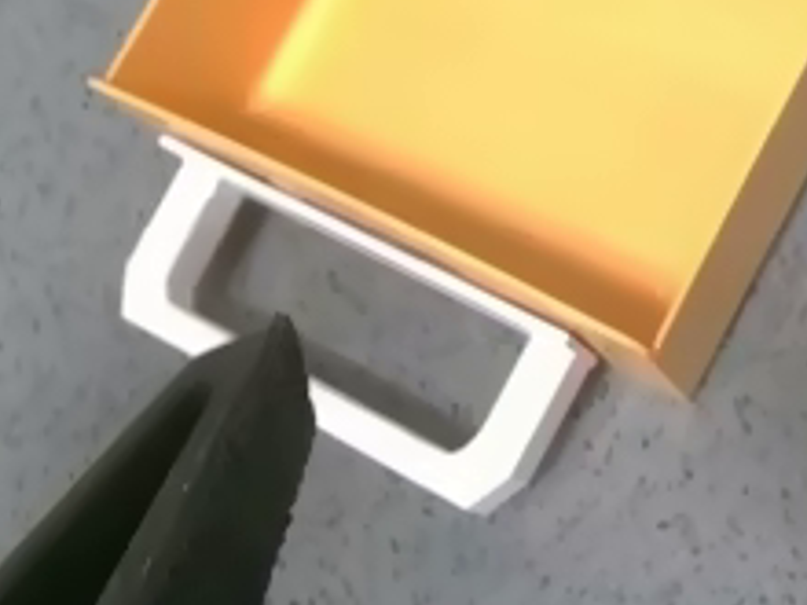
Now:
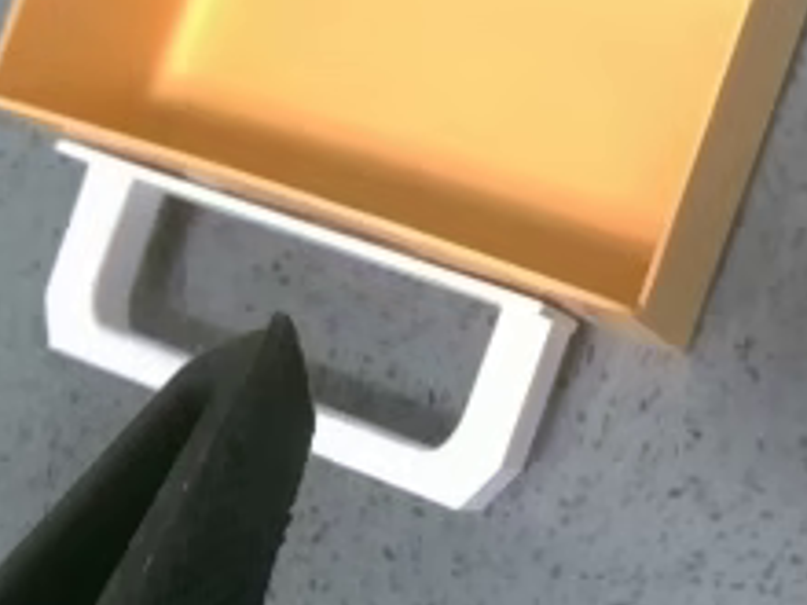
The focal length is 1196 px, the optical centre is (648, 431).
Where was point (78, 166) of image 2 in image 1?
[173, 161]
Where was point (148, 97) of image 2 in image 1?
[246, 108]
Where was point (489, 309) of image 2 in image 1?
[520, 337]
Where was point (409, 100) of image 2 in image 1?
[474, 145]
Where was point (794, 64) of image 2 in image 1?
out of view
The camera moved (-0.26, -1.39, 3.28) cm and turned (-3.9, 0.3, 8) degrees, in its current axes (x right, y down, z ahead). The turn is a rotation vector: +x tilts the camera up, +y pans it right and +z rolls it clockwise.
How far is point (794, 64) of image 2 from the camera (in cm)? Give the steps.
Same point in image 1: out of view, so can't triangulate
Depth ≈ 33.0 cm
